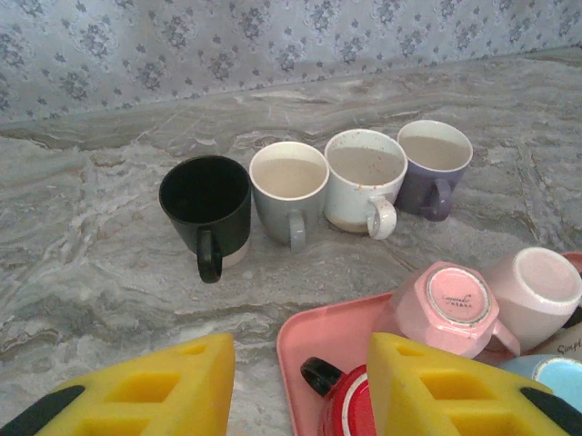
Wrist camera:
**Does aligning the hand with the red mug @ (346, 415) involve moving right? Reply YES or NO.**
YES

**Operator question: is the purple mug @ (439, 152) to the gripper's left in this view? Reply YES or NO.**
NO

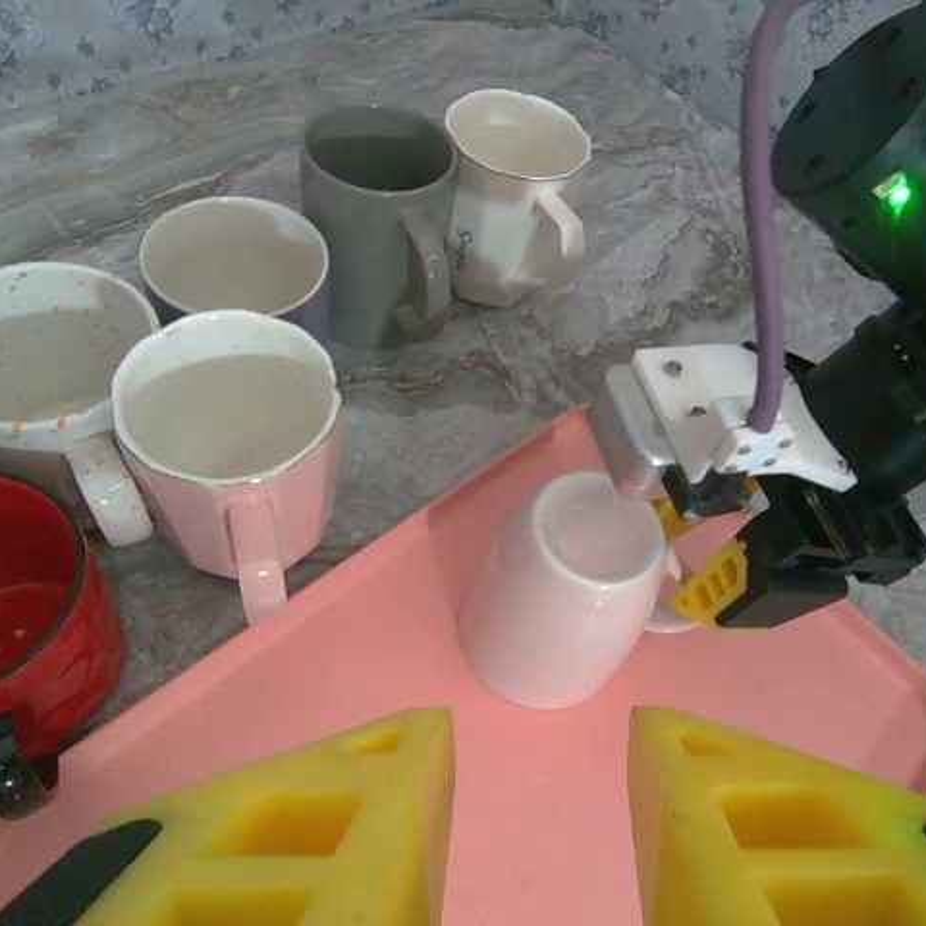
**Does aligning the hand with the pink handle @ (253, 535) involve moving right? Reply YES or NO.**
NO

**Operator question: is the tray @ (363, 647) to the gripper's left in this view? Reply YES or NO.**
YES

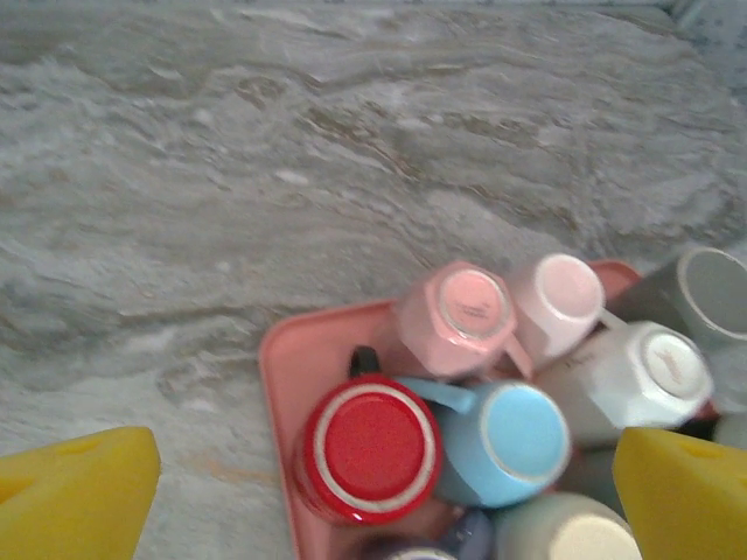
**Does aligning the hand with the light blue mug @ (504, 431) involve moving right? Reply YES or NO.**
YES

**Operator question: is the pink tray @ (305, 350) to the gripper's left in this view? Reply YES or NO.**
YES

